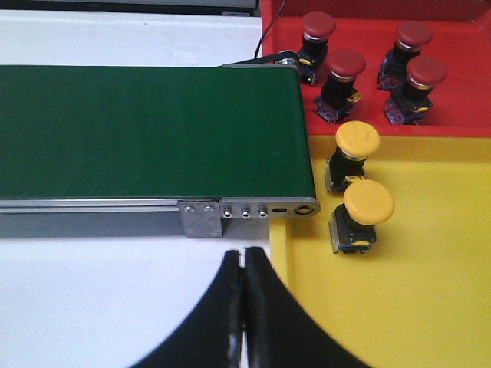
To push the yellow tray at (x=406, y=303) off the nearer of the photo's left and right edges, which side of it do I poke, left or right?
left
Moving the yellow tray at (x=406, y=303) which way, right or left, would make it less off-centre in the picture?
left
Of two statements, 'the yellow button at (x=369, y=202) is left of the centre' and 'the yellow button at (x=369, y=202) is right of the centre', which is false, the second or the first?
the first
